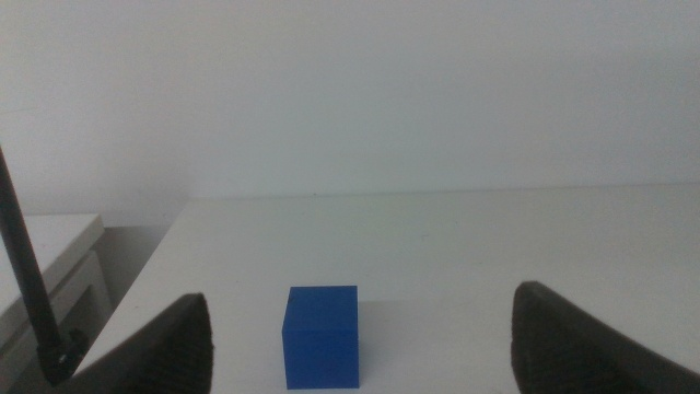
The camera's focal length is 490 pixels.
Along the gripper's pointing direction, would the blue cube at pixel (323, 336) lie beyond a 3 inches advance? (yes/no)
yes
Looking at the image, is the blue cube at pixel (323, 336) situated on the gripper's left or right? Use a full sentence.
The blue cube at pixel (323, 336) is positioned to the gripper's left.
